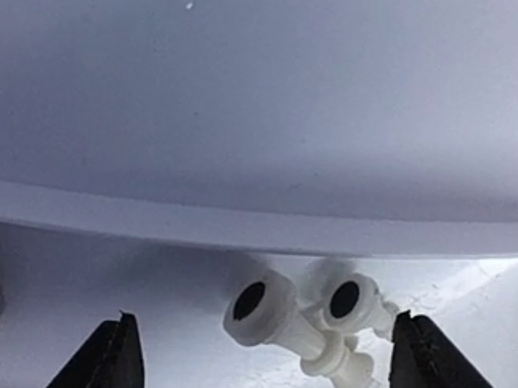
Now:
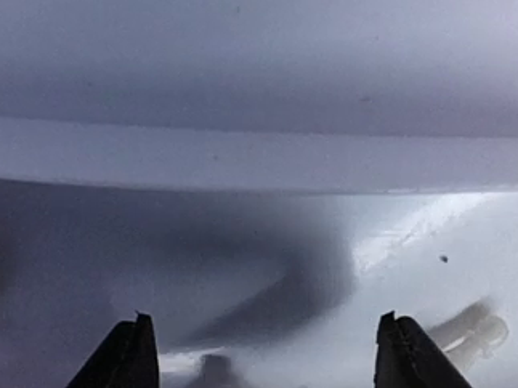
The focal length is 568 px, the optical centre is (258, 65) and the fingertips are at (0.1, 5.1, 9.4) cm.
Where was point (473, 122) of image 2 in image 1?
[395, 208]
